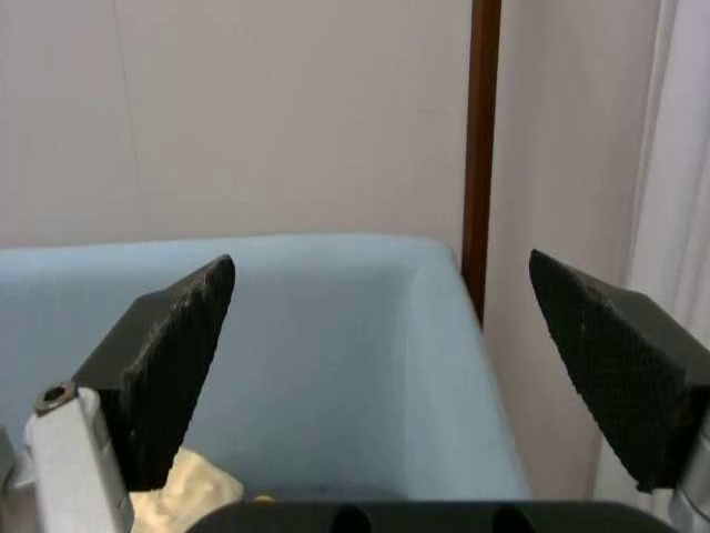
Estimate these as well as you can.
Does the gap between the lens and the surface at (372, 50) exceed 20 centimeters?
yes
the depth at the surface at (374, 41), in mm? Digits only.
406
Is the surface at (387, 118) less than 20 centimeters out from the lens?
no
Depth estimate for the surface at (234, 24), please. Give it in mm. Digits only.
410
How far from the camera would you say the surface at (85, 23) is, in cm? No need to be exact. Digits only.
41
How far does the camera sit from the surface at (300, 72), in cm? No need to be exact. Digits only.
41
